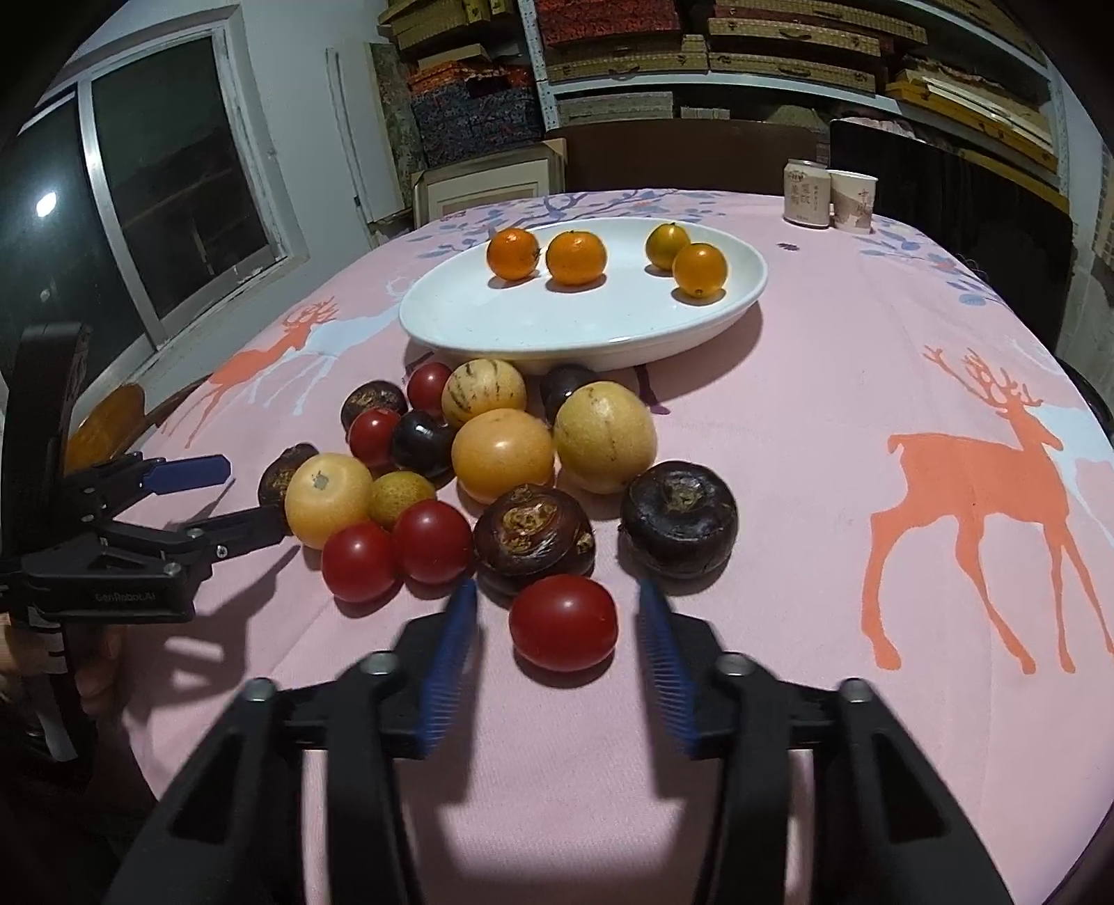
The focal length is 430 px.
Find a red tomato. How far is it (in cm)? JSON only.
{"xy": [562, 620], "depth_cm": 10.6}
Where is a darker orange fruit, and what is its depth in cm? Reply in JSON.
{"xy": [512, 249], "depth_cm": 30.7}
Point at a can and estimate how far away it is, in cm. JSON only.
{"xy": [806, 177], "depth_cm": 37.5}
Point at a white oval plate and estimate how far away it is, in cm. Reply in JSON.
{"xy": [632, 319], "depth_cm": 25.7}
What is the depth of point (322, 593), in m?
0.154
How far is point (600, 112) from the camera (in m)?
1.060
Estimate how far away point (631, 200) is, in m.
0.560
